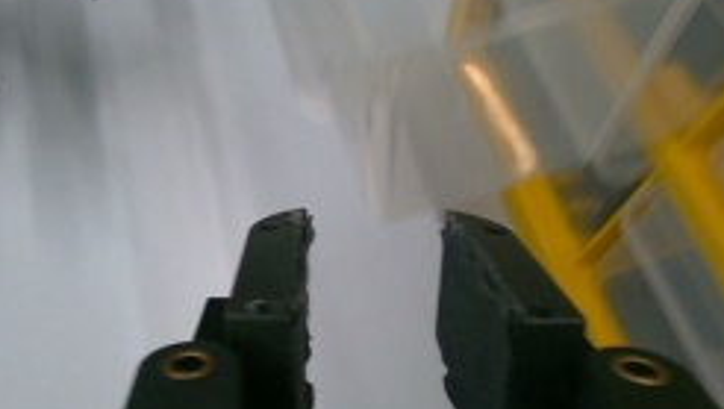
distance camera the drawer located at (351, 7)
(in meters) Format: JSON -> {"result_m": 0.376}
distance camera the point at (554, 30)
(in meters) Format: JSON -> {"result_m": 0.135}
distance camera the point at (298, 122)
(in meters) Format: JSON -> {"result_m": 0.349}
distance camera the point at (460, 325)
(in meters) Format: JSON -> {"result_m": 0.091}
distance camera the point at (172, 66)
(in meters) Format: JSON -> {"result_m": 0.366}
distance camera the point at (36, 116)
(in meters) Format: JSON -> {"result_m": 0.348}
